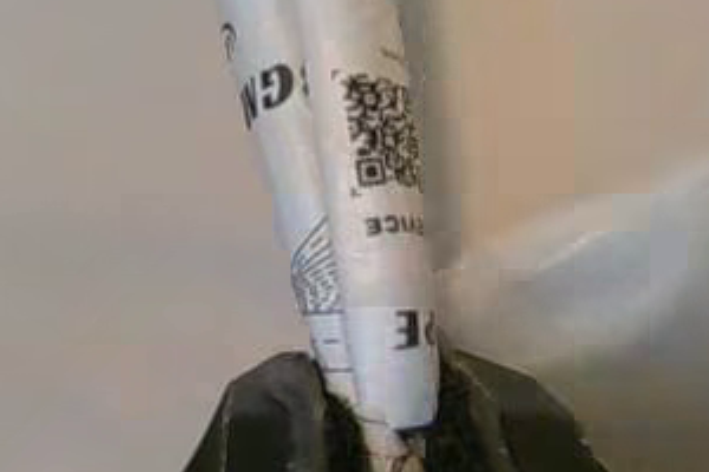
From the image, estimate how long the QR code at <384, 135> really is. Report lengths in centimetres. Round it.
Roughly 1 centimetre at its longest.
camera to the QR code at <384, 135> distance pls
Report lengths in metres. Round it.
0.09 metres or so.
